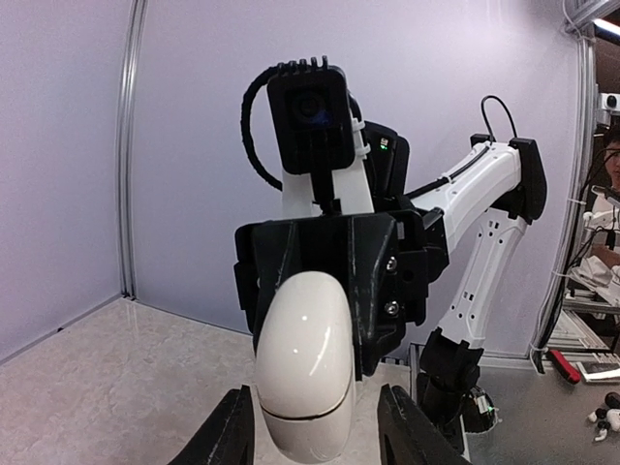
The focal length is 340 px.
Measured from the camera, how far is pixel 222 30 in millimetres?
646

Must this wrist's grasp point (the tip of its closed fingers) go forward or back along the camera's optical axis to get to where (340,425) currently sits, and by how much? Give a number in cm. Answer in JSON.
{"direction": "back", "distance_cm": 2.4}

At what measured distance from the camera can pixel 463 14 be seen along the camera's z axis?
524mm

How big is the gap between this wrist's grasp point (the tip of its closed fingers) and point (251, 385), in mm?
498

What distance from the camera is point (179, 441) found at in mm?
388

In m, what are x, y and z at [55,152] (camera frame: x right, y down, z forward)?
(-0.529, -0.167, 0.560)

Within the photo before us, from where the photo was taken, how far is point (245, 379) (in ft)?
1.805

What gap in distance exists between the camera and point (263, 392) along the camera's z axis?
2.74 inches

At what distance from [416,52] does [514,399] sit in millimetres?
672

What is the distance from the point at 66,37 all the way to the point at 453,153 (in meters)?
0.824

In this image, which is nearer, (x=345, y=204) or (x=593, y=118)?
(x=345, y=204)

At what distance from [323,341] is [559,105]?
2.326 feet

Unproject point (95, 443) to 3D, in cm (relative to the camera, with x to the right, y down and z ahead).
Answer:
(-29.6, 28.8, 34.2)

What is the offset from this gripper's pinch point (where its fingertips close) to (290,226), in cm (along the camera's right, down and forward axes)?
(-1.1, -5.4, 6.0)

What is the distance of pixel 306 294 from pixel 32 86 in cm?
71.7

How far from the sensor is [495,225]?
41.4 cm

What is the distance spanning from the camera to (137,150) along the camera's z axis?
0.761 metres

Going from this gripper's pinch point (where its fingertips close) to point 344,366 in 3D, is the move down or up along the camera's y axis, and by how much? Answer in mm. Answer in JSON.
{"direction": "up", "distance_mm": 20}

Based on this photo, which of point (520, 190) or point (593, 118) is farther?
point (593, 118)

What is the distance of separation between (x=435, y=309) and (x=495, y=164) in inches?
16.66

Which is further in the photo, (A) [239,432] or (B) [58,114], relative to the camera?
(B) [58,114]

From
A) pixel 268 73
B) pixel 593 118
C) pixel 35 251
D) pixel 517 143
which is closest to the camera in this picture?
pixel 268 73

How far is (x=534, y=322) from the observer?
0.614 meters

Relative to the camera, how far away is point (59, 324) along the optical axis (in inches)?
23.99

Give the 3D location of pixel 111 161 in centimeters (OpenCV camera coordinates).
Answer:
(-49.2, -17.8, 73.7)

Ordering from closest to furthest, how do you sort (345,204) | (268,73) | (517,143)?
1. (268,73)
2. (345,204)
3. (517,143)

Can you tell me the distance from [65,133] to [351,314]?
2.463 ft
